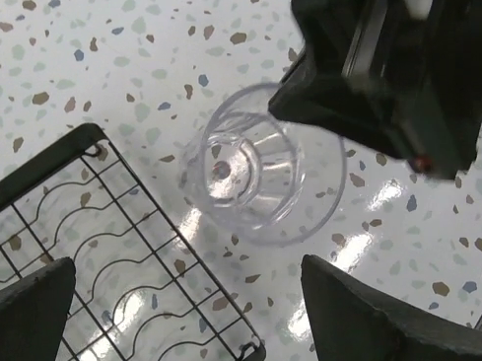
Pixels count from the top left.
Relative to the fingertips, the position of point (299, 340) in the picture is lower.
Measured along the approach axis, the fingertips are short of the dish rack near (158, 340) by 79 mm.
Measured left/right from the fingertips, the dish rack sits 46 mm left.
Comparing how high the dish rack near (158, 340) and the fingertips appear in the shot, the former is lower.
